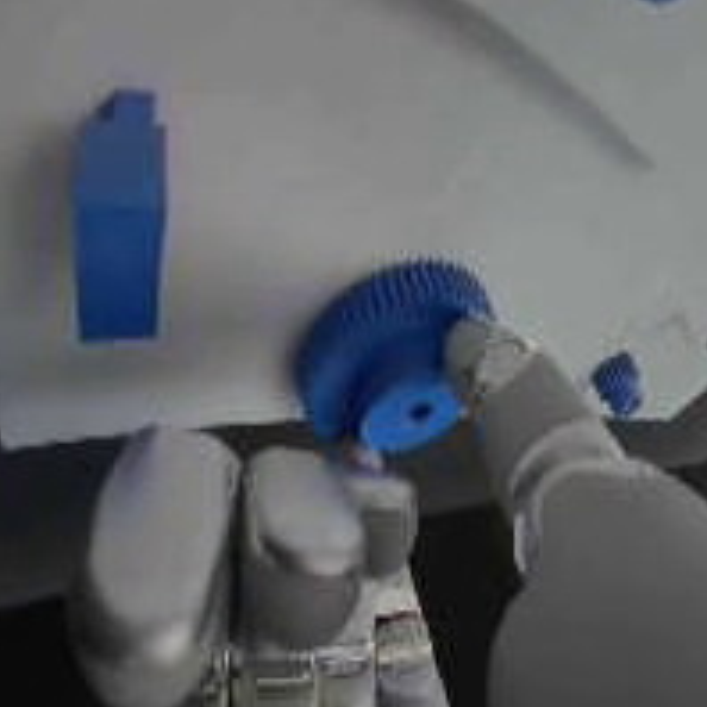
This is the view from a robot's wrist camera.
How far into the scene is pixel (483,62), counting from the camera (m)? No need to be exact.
about 0.09 m
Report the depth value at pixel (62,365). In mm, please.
about 108 mm
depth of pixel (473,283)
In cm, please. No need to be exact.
about 13 cm
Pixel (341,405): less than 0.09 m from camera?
no
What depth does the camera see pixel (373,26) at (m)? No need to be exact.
about 0.08 m
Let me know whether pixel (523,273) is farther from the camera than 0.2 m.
no
